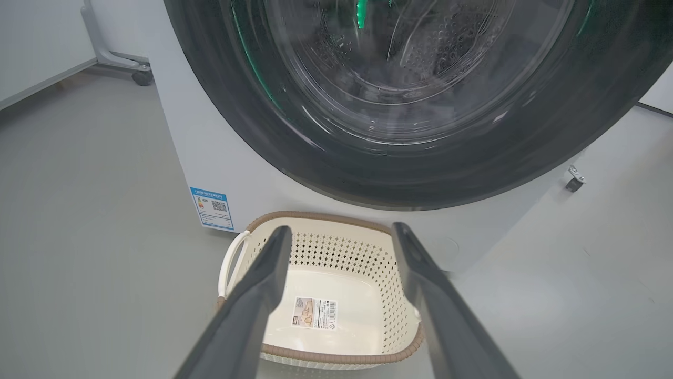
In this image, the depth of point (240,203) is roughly 0.470 metres.
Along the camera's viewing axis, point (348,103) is 0.370 metres out.
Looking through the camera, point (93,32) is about 0.795 metres away.
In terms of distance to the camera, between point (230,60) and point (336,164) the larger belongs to point (336,164).
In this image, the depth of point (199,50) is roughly 0.289 metres.
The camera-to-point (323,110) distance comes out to 0.367 metres.
